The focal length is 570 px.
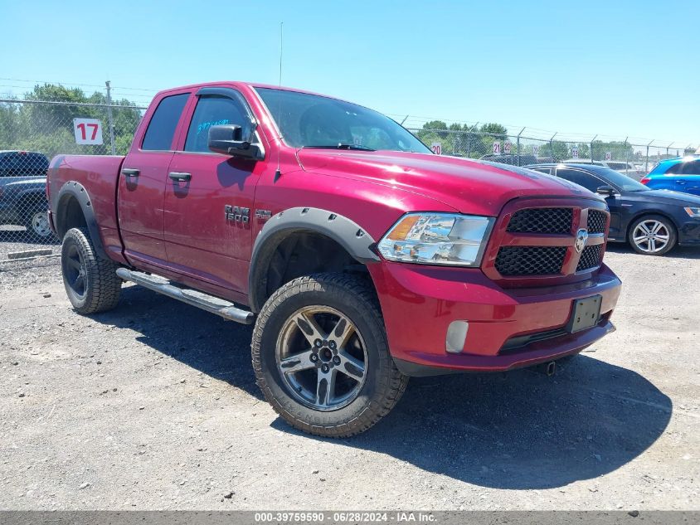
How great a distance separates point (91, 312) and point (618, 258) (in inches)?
313

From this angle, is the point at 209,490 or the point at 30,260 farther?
the point at 30,260

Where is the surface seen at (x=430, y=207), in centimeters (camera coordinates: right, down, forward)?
(40, -27, 282)

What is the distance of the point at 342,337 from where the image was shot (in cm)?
311

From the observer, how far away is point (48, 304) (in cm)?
619

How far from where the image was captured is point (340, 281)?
10.1 feet

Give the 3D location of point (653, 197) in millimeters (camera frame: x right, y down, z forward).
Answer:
(5155, -1097, 9676)

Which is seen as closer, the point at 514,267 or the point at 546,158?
the point at 514,267

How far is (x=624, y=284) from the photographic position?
7343 mm

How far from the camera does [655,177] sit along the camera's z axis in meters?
12.9

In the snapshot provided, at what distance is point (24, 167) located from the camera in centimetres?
1136

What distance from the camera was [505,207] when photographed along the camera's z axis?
2.82m

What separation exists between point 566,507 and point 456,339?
881 millimetres

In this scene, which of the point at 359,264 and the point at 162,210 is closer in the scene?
the point at 359,264

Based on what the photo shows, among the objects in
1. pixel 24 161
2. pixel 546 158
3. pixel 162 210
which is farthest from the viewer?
pixel 546 158

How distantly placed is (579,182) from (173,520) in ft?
32.9

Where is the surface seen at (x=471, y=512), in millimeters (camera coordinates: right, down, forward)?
(535, 1102, 2510)

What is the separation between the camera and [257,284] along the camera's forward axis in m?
3.55

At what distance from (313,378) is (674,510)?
194 centimetres

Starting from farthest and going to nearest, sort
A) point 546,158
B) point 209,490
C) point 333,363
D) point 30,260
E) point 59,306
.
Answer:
point 546,158 > point 30,260 > point 59,306 > point 333,363 > point 209,490

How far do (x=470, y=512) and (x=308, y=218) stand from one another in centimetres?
166

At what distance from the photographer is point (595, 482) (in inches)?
109

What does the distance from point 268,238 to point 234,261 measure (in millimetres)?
487
